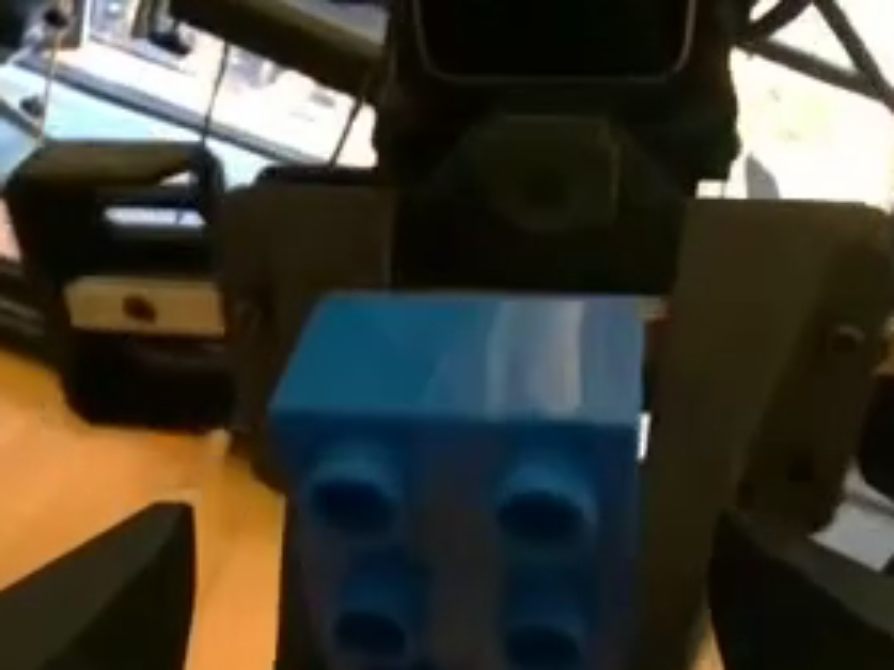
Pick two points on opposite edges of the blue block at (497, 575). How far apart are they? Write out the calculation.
Physical size ≈ 3.0 cm
Edge pixels: (303, 568), (633, 580)
Size in pixels = √((633 - 303)² + (580 - 568)²) = 330 px
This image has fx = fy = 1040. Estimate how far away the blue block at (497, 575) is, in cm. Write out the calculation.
Distance = focal length × physical size / size in pixels = 1040 × 3.0 / 330 = 9.5 cm
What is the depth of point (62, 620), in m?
0.077
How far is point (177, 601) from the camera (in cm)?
9.9
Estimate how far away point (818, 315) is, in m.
0.133
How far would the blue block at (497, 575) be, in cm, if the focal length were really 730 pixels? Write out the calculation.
Distance = focal length × physical size / size in pixels = 730 × 3.0 / 330 = 6.6 cm
